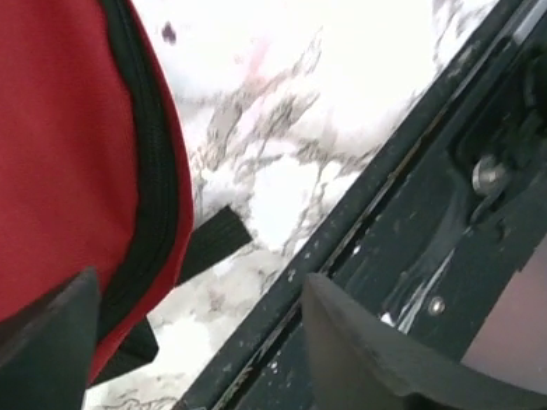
Q1. Does pixel 140,146 appear closer to the camera than pixel 301,6 in this picture?
A1. Yes.

Q2. Please tell me the depth of pixel 258,147 as seen from the camera. (in millimetres) No need to be exact.
A2. 312 mm.

Q3. How far off is pixel 255,73 from whoever took this picture? (in millimetres) No need to be exact.
A3. 310 mm.

Q4. How far away from the viewer does pixel 87,51 sit? (in millimetres) No need to be exact.
A4. 184 mm.

Q5. So which is further, pixel 20,297 or pixel 213,297?
A5. Pixel 213,297.

